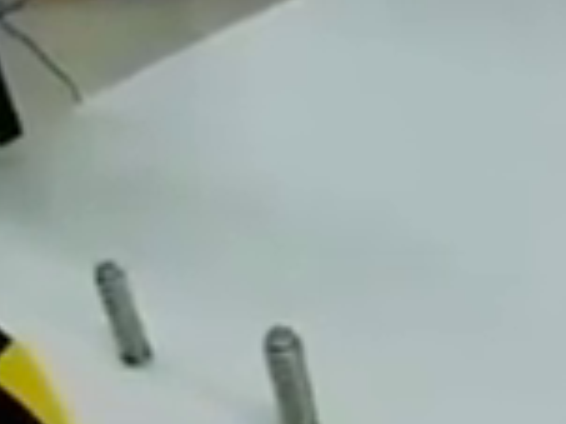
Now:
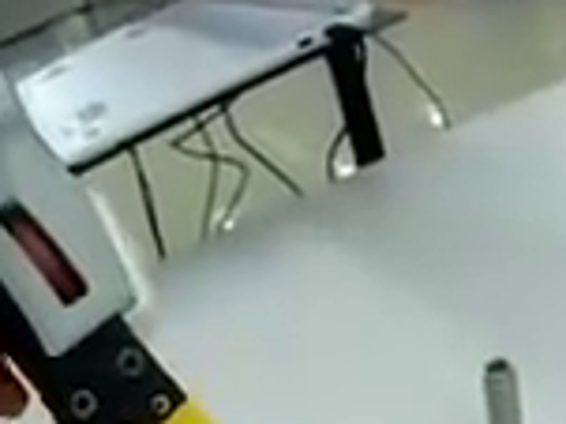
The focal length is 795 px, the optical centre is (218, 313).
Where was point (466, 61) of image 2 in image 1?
[109, 49]
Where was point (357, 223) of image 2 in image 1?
out of view
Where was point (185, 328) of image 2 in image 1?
out of view
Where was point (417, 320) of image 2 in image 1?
[52, 263]
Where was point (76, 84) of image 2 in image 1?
out of view
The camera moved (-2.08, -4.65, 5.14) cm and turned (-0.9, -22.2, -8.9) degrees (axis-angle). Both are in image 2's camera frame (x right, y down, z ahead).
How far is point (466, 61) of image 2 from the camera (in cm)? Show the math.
Match in image 1: (109, 49)
Lens distortion: too large to triangulate
Depth by eye ≈ 337.5 cm
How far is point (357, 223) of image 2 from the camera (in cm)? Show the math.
Match in image 1: out of view, so can't triangulate
Depth by eye ≈ 61.3 cm
